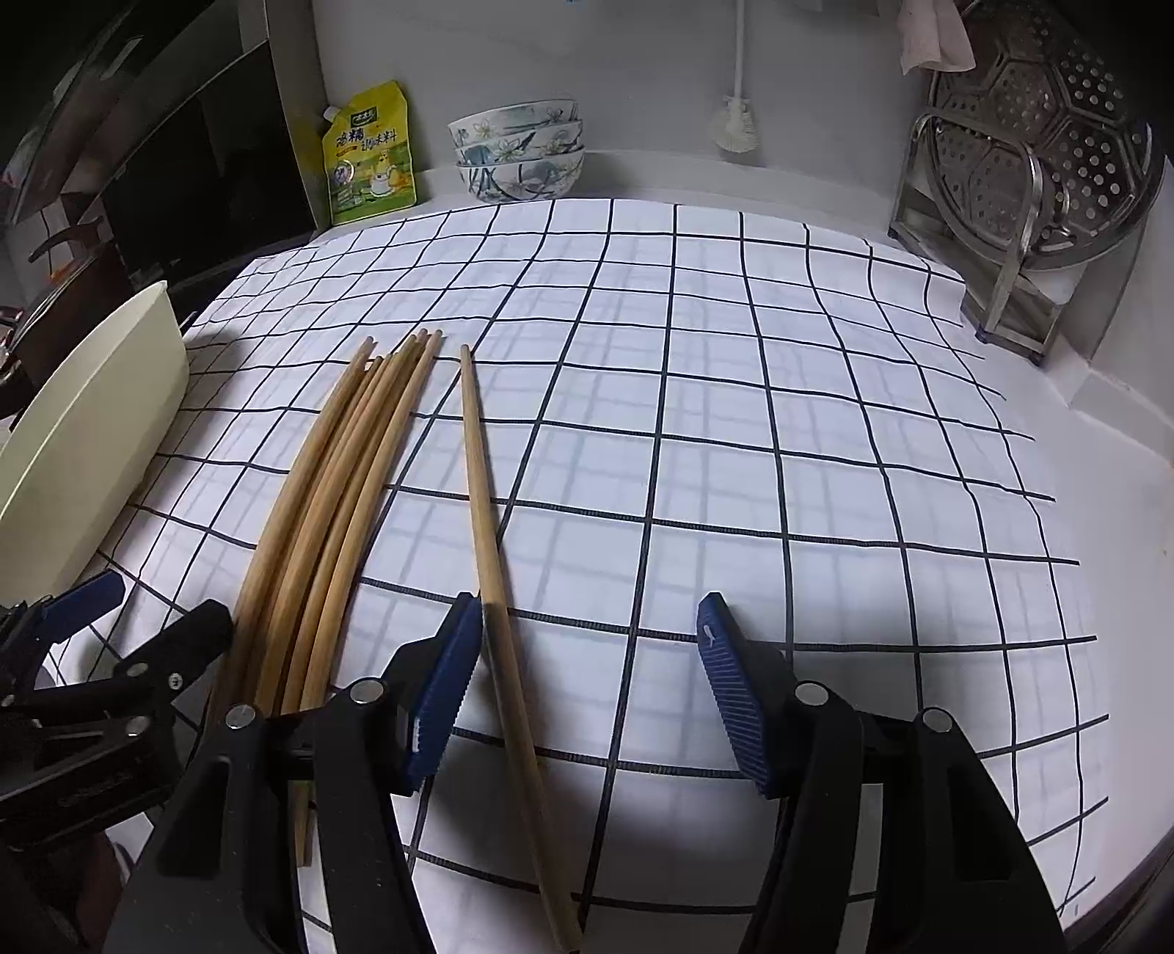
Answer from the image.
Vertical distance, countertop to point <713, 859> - 0 mm
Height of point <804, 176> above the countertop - 36 mm
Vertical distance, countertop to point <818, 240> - 24 mm
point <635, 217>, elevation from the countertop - 17 mm
